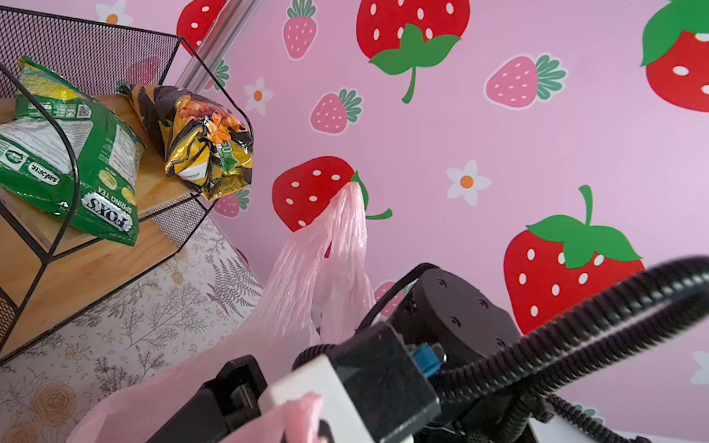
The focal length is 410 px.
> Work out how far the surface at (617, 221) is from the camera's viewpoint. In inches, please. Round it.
It's 23 inches away.
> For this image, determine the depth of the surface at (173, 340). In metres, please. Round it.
Its depth is about 0.52 metres.
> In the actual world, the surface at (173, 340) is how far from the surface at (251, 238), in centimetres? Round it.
About 29 centimetres, straight-line.
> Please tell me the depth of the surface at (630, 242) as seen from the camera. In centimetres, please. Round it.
Close to 59 centimetres.
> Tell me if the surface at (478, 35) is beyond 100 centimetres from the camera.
No
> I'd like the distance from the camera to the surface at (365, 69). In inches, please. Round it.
It's 26 inches away.
